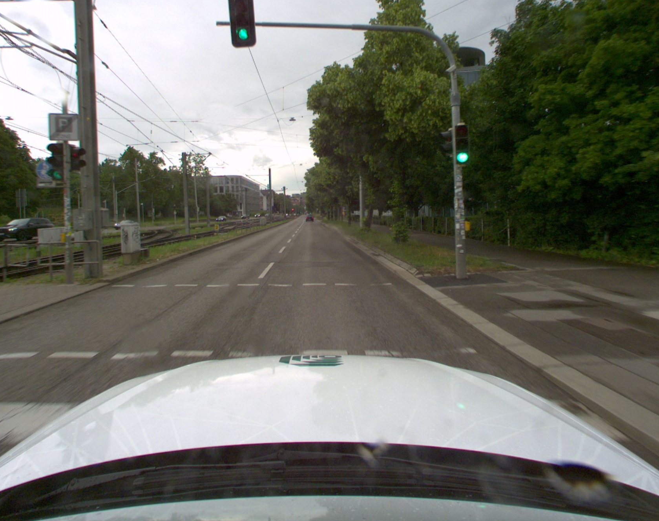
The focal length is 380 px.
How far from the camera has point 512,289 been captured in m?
7.19

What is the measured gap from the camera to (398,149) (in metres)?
15.3

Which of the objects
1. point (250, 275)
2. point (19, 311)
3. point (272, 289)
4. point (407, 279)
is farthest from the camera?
point (250, 275)

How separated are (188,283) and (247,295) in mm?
1949

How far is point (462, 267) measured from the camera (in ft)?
30.7

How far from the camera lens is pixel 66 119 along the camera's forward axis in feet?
25.3

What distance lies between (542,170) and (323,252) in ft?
25.4

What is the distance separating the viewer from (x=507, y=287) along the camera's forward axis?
7447mm

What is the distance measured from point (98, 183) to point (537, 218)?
45.8 feet

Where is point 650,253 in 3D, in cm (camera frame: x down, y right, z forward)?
(-23, 782, 993)

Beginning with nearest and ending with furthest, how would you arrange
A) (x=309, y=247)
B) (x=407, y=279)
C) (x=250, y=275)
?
(x=407, y=279), (x=250, y=275), (x=309, y=247)

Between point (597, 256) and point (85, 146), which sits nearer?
point (85, 146)

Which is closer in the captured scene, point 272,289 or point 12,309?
point 12,309

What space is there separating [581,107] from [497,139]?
4.83m

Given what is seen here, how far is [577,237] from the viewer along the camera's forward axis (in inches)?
532

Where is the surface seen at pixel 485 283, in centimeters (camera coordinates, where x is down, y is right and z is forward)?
(40, 304, 785)

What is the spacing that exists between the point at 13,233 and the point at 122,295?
93.7 feet

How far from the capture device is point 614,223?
1118 cm

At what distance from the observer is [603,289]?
6957mm

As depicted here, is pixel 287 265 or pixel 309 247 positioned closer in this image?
pixel 287 265

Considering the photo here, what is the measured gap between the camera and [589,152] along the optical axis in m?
9.49

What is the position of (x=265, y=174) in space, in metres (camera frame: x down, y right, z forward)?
(-11.95, -9.10, 52.14)

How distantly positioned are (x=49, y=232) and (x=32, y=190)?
32.0 meters
